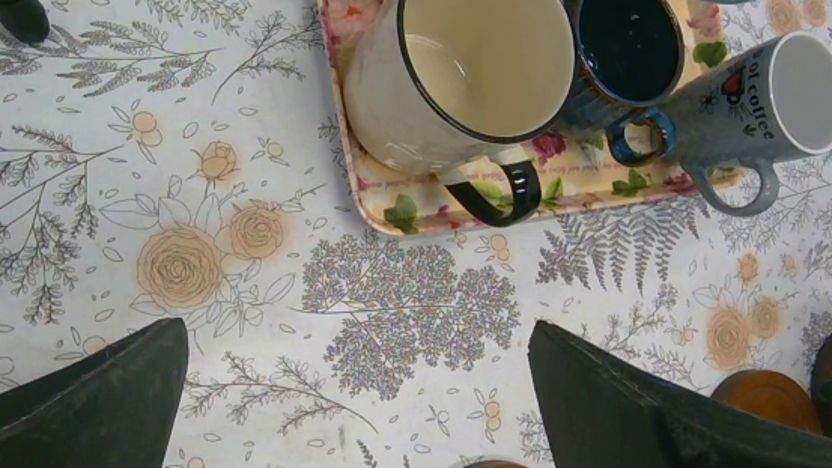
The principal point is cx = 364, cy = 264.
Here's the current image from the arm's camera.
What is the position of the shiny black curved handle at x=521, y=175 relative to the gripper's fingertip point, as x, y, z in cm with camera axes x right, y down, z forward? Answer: [7.0, -5.7, 11.0]
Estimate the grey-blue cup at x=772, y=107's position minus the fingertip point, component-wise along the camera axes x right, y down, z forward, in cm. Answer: [21.5, -10.0, 15.6]
